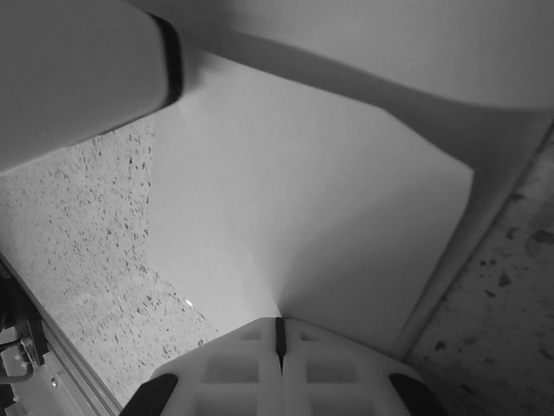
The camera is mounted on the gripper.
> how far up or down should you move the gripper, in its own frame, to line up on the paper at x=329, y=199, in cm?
up by 4.2
